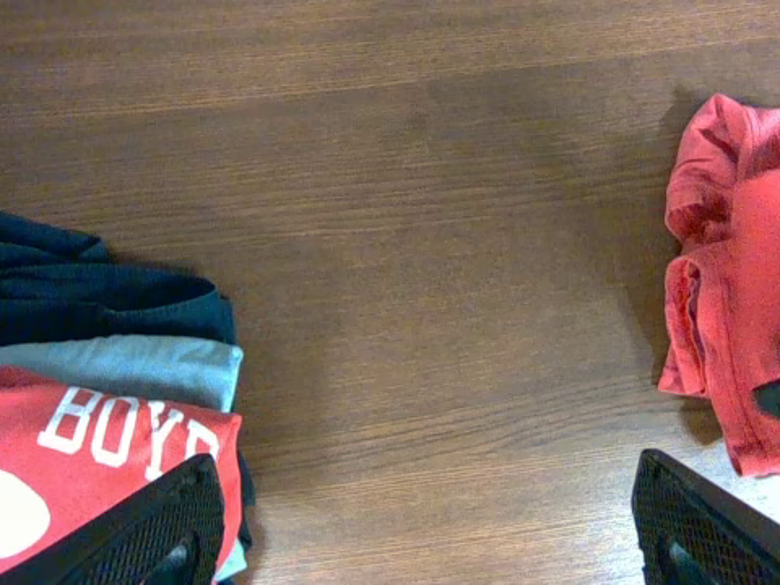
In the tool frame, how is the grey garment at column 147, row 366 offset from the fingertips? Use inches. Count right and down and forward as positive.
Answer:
(-6.4, +3.9, +7.1)
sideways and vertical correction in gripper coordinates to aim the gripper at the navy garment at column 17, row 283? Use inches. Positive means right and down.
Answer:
(-10.7, +2.9)
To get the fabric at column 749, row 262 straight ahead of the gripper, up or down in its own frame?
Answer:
down
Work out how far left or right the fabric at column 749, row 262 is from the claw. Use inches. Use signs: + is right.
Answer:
+8.0
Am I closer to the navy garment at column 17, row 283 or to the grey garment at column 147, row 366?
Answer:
grey garment
